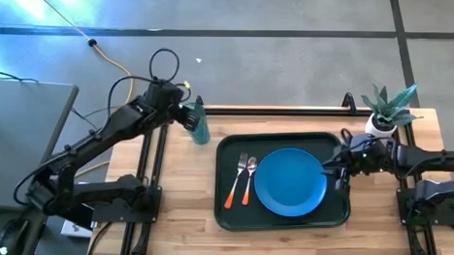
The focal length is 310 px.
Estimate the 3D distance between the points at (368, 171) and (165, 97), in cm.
57.4
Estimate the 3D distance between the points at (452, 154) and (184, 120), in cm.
71.7
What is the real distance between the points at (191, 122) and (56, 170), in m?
0.363
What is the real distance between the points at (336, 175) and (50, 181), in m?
0.712
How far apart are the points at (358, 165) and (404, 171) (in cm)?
12.1
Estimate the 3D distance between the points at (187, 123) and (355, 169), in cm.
50.4
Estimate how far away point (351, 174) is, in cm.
88.8
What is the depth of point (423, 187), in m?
0.907
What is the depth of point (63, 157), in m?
0.666
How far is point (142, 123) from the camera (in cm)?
75.4
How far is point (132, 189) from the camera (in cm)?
89.3
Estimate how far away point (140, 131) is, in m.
0.764
